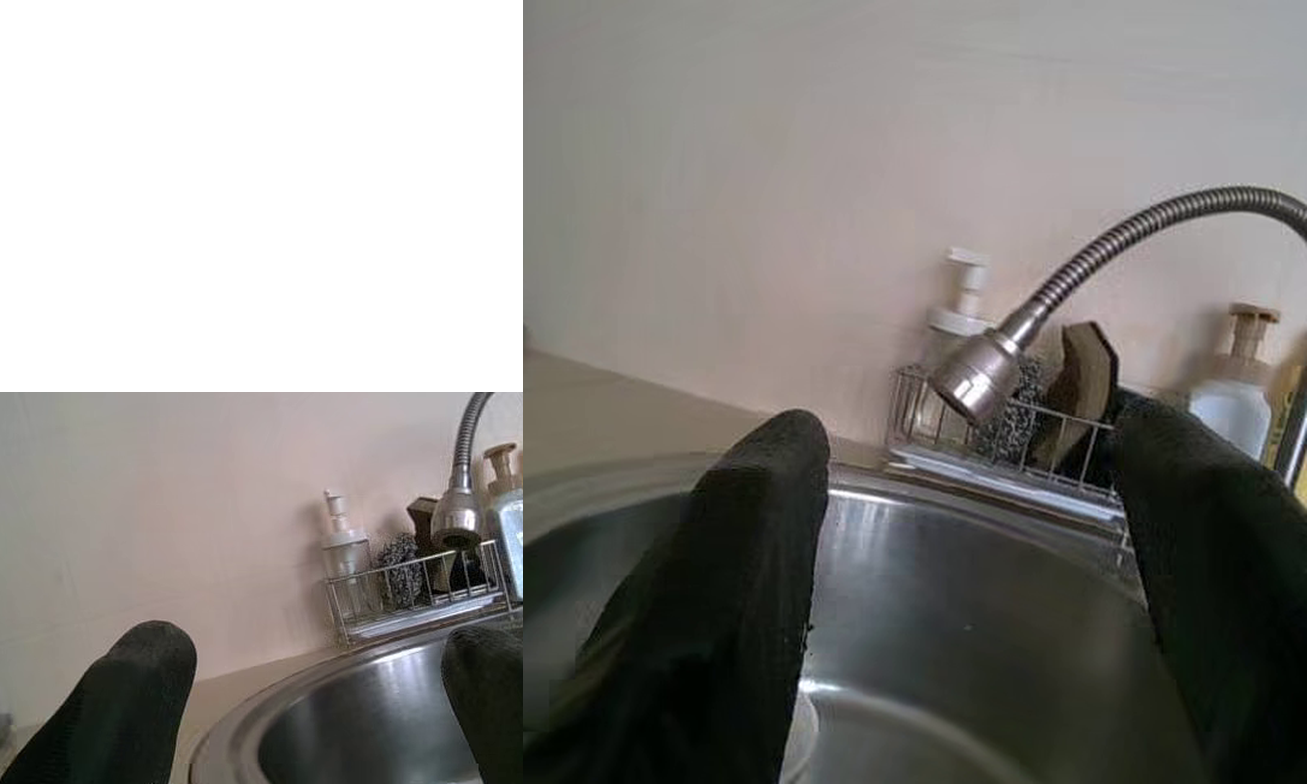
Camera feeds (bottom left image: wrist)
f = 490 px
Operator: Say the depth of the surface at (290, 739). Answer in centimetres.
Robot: 42.0
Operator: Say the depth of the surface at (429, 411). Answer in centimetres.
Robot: 61.8
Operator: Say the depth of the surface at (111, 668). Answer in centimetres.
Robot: 7.9
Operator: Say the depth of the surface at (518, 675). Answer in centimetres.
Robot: 7.4
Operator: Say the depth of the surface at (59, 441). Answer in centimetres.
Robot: 61.5
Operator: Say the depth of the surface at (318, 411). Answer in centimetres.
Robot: 61.9
